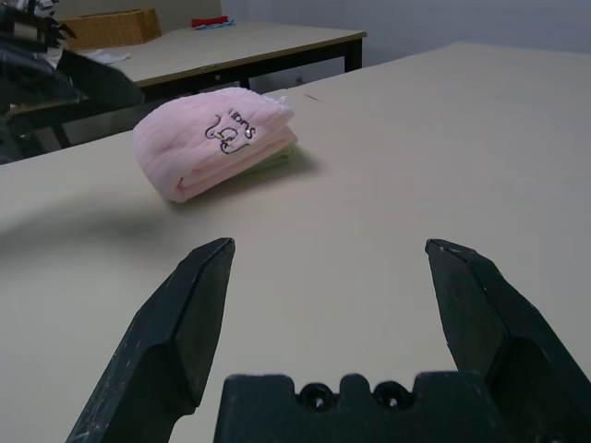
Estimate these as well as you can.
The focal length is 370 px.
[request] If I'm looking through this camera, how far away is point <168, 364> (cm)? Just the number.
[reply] 7.8
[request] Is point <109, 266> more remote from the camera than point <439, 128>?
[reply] no
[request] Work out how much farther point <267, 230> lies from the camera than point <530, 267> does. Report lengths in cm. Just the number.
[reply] 6.2
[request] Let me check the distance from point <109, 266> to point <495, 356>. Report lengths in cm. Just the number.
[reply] 31.9
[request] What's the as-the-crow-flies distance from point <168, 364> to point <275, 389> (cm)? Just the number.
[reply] 2.8
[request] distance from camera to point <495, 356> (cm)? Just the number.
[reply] 7.9
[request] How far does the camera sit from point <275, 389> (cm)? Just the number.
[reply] 6.3
